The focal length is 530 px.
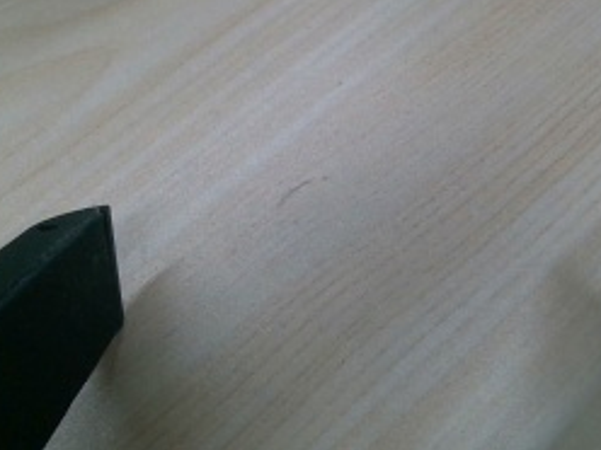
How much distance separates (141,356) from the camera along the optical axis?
0.323 ft

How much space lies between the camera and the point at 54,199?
0.112 meters

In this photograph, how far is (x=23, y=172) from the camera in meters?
0.115

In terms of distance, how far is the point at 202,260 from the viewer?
0.345 ft

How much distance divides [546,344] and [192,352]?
2.56 inches

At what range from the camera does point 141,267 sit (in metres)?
0.105

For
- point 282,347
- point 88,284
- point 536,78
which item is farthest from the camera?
point 536,78

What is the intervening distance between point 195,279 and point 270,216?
0.064ft

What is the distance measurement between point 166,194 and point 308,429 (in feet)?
0.180

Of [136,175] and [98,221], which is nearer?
[98,221]

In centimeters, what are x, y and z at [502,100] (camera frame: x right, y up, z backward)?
(4.6, 2.9, -11.7)

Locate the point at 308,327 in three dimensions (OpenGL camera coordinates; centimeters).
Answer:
(0.2, -1.9, -9.9)

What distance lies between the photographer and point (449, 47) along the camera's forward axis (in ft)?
0.407

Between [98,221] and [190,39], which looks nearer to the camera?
[98,221]

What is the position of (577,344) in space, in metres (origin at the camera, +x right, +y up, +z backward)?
(0.051, -0.022, -0.095)

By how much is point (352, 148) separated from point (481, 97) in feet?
0.107

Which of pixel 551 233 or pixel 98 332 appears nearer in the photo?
pixel 98 332

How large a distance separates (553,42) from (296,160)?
0.231 ft

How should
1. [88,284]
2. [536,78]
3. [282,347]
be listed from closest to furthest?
1. [88,284]
2. [282,347]
3. [536,78]

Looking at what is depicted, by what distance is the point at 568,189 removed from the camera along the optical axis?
10.8 cm

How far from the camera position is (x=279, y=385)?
3.75 inches

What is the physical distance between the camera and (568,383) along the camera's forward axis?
93mm
